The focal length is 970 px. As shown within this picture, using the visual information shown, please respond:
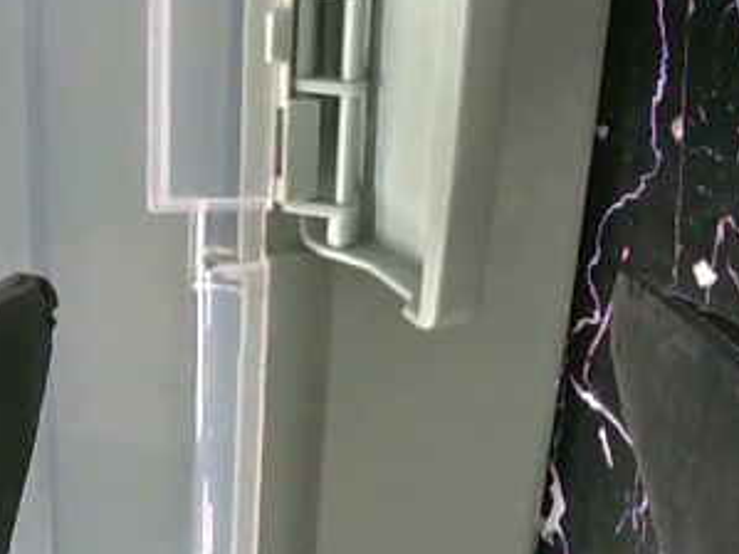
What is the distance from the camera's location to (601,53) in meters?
0.250

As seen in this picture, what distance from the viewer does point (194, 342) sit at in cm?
21.7

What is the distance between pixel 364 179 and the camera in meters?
0.194

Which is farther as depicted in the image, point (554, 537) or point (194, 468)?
point (554, 537)

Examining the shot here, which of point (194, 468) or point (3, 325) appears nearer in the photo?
point (3, 325)

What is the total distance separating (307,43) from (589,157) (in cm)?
10.7

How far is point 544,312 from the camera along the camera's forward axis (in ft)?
0.895

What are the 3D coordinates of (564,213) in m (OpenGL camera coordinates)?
(0.052, 0.017, -0.262)

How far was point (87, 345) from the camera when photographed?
0.208 m

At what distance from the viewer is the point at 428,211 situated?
6.56 inches

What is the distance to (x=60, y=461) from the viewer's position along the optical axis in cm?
21.5

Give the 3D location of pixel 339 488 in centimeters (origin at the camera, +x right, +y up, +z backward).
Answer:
(-0.8, -5.2, -24.9)

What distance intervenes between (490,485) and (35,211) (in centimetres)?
15.5

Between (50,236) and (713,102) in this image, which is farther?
(713,102)

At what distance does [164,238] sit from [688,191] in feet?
0.421

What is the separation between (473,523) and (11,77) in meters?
0.180

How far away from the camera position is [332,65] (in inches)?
7.36

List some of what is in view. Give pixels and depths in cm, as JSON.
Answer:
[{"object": "grey-green latch", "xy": [411, 43], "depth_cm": 17.2}]
